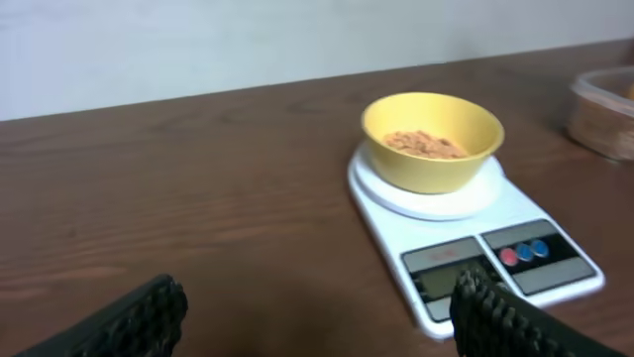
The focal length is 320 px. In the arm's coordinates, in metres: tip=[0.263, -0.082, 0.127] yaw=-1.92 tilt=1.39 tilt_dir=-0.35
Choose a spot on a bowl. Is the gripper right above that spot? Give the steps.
Bowl: pixel (433, 140)
Spot straight below the gripper: below the image
Offset right in the image ≈ 0.115 m
Offset up in the image ≈ 0.229 m
Image right, in the arm's axes = (cos(yaw), sin(yaw)) = (cos(-1.92), sin(-1.92)) = (-0.342, -0.940)
Image up, in the arm's axes = (-sin(yaw), cos(yaw)) = (0.940, -0.342)
Move = offset right × image right + offset up × image up = 0.115 × (-0.342, -0.940) + 0.229 × (0.940, -0.342) = (0.176, -0.186) m
Target = tip + move = (0.263, -0.082) + (0.176, -0.186) = (0.439, -0.268) m
Distance to move = √(0.176² + (-0.186)²) = 0.256 m
Lined up (within 0.02 m)? 0.256 ≥ 0.02, so no
